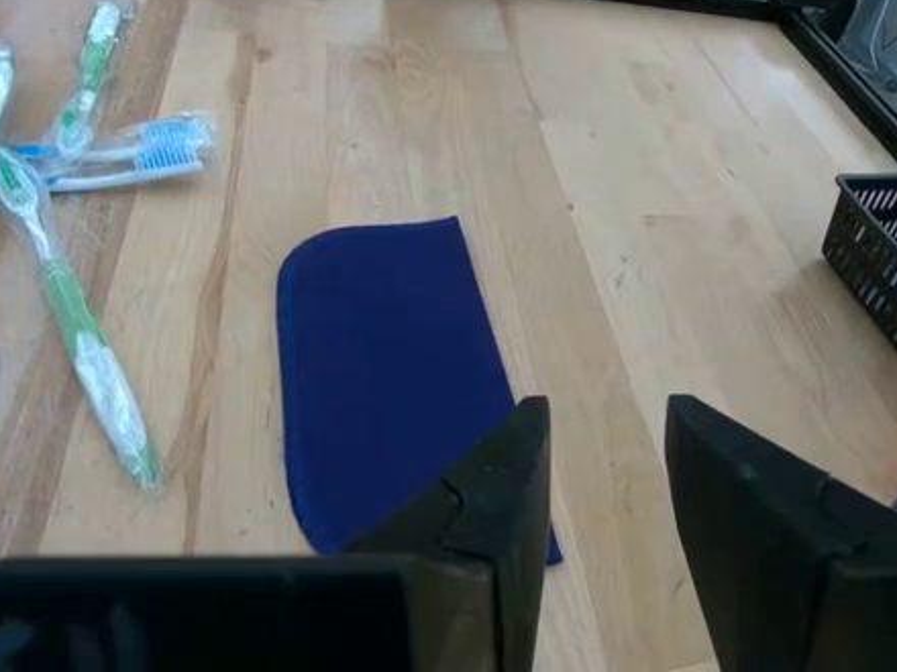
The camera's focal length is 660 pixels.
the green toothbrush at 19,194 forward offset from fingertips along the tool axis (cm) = 20.7
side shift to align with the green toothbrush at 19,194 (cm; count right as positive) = -25.3
